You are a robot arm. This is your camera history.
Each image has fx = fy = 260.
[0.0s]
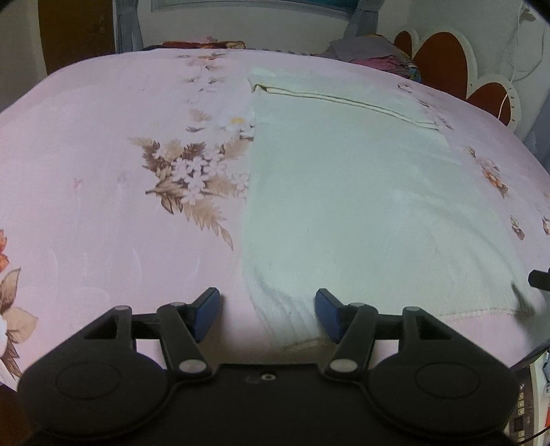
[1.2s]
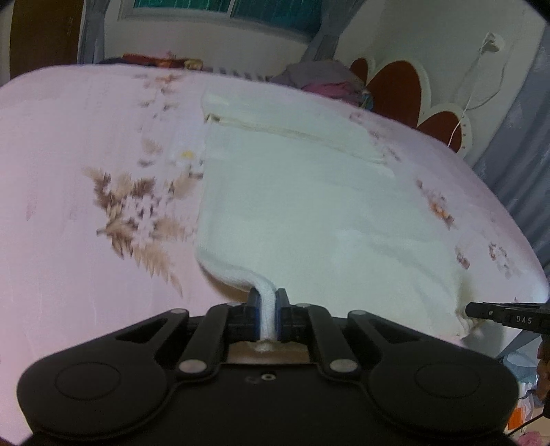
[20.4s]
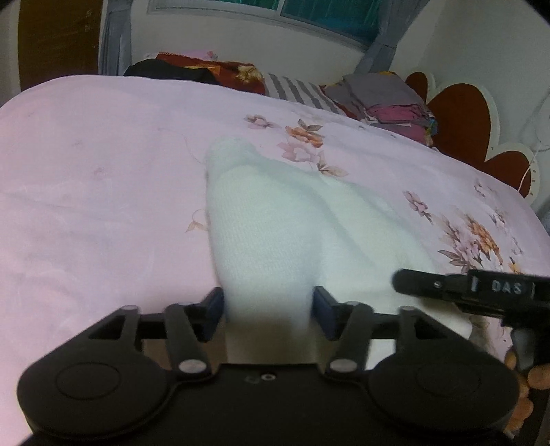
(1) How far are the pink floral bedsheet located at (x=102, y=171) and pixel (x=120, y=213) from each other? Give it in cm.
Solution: About 6.4 cm.
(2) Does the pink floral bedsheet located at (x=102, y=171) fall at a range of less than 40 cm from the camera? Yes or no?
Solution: Yes.
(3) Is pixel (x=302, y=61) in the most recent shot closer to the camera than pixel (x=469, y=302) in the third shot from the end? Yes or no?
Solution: No.
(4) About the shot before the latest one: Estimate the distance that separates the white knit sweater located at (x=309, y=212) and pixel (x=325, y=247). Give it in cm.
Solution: About 5.4 cm.
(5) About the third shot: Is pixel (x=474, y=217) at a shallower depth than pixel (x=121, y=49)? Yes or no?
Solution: Yes.
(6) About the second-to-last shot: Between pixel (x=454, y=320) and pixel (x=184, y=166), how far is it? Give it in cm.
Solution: About 39.2 cm.
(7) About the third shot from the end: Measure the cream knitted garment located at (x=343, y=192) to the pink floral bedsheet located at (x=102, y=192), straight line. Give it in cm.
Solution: About 23.9 cm.
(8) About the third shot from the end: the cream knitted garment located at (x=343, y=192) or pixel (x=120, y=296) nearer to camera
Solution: Pixel (x=120, y=296).
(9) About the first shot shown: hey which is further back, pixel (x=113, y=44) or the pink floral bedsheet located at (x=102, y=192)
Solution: Pixel (x=113, y=44).
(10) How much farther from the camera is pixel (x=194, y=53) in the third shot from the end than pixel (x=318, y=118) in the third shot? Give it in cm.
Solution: 10.7 cm.
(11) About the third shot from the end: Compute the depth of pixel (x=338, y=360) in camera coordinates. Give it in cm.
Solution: About 6.4 cm.
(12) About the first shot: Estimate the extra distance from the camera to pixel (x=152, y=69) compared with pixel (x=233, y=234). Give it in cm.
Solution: About 23.9 cm.
